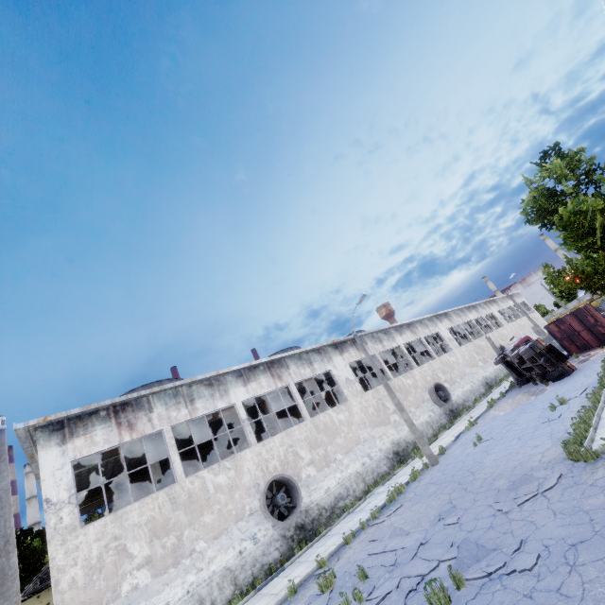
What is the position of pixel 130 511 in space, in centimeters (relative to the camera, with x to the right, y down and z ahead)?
(-728, 889, 1284)

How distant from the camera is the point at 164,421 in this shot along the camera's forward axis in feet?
51.1

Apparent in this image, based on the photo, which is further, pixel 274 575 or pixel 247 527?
pixel 247 527

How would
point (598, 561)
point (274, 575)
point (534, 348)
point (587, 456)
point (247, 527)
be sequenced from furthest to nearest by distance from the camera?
point (534, 348), point (247, 527), point (274, 575), point (587, 456), point (598, 561)

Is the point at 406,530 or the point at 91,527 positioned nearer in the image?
the point at 406,530

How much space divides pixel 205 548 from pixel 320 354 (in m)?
13.7

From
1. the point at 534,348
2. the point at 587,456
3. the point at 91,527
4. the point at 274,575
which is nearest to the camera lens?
the point at 587,456

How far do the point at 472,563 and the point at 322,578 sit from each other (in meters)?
5.04

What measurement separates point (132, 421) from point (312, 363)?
12081 millimetres

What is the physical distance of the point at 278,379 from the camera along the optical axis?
2041cm

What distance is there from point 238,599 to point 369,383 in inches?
1595

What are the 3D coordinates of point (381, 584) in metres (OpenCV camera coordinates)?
(2.15, 7.68, 8.23)

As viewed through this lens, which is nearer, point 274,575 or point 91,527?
point 91,527

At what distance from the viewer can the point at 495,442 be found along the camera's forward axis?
48.1 ft

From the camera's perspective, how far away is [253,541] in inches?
564

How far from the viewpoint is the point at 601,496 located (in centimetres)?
680

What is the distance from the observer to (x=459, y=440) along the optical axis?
746 inches

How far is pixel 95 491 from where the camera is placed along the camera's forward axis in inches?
1037

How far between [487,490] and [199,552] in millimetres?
11973

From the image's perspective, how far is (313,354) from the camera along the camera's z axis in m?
23.4

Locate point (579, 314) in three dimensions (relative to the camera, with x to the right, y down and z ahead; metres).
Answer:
(21.29, 0.91, 23.30)

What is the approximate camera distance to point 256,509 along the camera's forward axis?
15.2 metres

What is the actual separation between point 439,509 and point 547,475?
3811 mm
